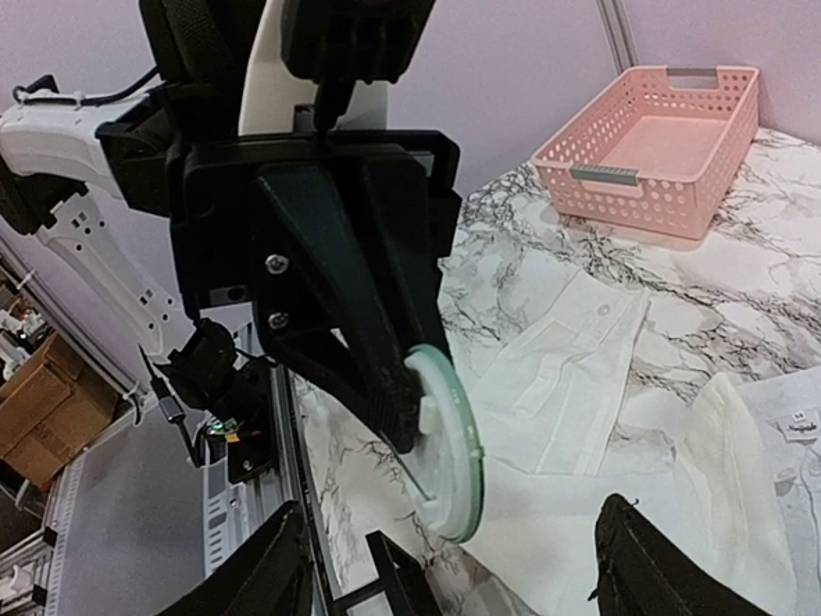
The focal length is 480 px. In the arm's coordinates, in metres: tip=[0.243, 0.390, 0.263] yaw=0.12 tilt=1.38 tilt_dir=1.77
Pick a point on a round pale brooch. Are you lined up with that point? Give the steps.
Round pale brooch: at (448, 442)
Going straight down, the gripper lands at: (452, 524)
Error right in the image ≈ 0.010 m
Error up in the image ≈ 0.005 m
Image right, in the arm's axes = (cos(yaw), sin(yaw)) = (cos(0.12), sin(0.12)) = (0.993, 0.120)
Image up, in the arm's axes = (-sin(yaw), cos(yaw)) = (-0.120, 0.993)
Move = error right × image right + error up × image up = 0.010 × (0.993, 0.120) + 0.005 × (-0.120, 0.993) = (0.009, 0.006) m
Goal = tip + move = (0.243, 0.390) + (0.009, 0.006) = (0.252, 0.396) m
Distance to move = √(0.009² + 0.006²) = 0.011 m
Lined up (within 0.02 m)? 0.011 < 0.02, so yes
